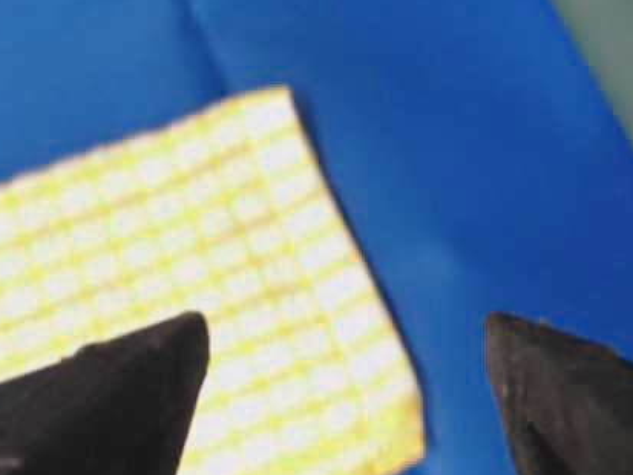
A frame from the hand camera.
(1) Checking: how far is the surface at (324, 117) from my camera right now? Spell it out.
Solution: Thirty-seven centimetres.
(2) Checking: how far is the towel located at (232, 271) from my camera right now? Spell it out.
Solution: Thirty-four centimetres.
(3) Checking: how far is the surface at (247, 26) from my camera right now? Spell it out.
Solution: Thirty-nine centimetres.
(4) Checking: how far is the surface at (264, 383) from my camera right now? Spell it out.
Solution: Thirty-two centimetres.
